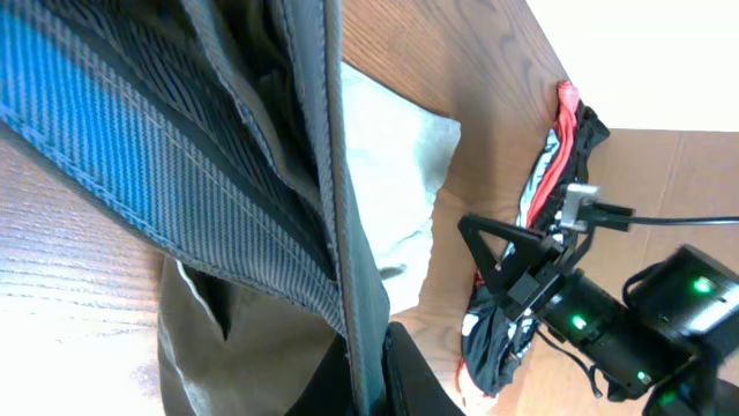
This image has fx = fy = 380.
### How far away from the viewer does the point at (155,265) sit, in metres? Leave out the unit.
0.276

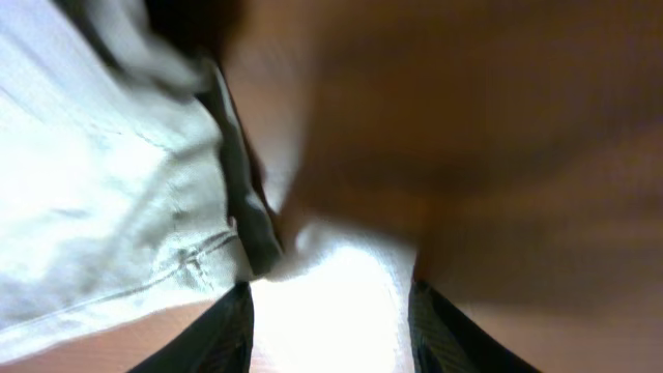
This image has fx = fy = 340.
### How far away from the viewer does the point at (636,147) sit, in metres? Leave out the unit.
0.074

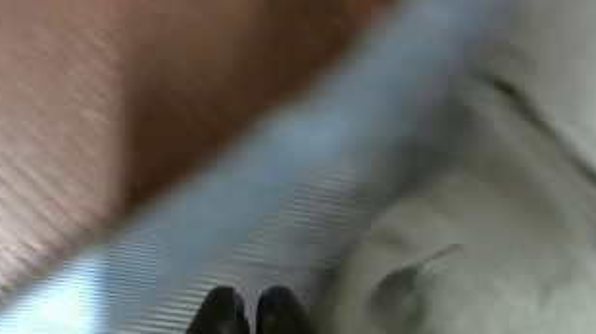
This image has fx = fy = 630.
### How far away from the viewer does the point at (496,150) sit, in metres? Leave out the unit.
0.201

